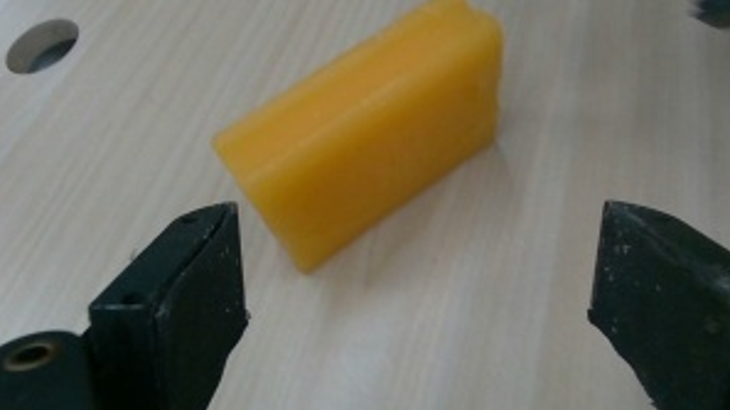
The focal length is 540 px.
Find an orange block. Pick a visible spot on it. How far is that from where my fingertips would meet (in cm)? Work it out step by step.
Where the fingertips would meet: pixel (421, 232), depth ≈ 11.4 cm
Orange block: pixel (369, 123), depth ≈ 18.3 cm
Ahead = object depth − fingertip depth = 18.3 − 11.4 = 6.9 cm
Right of the fingertips ≈ -1.2 cm
Down from the fingertips ≈ -3.2 cm
Total distance = √(ahead² + right² + down²) = √(6.9² + (-1.2)² + (-3.2)²) = 7.7 cm
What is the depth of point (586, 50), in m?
0.273
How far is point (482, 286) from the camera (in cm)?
21.4
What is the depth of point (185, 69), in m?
0.311
